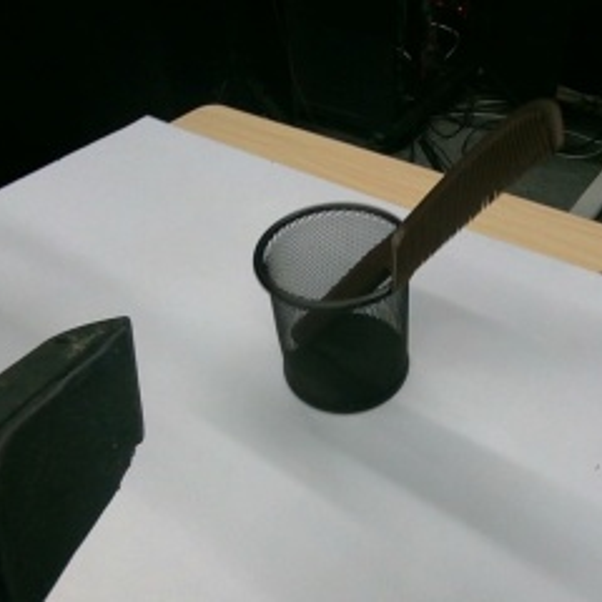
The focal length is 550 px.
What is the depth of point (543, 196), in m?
1.621
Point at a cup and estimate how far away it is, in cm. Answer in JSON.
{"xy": [342, 334], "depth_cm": 28.6}
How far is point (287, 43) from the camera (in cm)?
155.4
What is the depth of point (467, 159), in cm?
25.5
